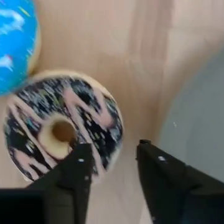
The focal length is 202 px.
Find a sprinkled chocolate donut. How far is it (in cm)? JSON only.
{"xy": [29, 134], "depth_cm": 13.1}
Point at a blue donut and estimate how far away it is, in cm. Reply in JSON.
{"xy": [1, 40], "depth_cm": 12.2}
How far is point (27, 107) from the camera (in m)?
0.129
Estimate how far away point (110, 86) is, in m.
0.148
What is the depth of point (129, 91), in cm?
14.7
